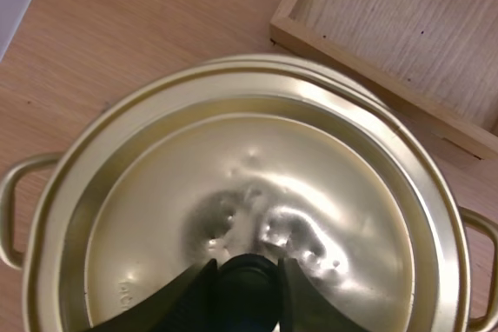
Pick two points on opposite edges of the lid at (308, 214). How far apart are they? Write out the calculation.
Actual size ~ 15.9 cm
Edge pixels: (46, 190), (462, 229)
Size in pixels = sqrt((462 - 46)**2 + (229 - 190)**2) = 418 px
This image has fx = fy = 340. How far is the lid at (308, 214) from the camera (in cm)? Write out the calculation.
Distance from the camera = focal length * actual size / size in pixels = 340 * 15.9 / 418 = 12.9 cm
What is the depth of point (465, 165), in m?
0.222
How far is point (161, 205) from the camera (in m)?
0.140
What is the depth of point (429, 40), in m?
0.209
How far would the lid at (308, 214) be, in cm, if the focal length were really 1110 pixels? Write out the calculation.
Distance from the camera = focal length * actual size / size in pixels = 1110 * 15.9 / 418 = 42.2 cm
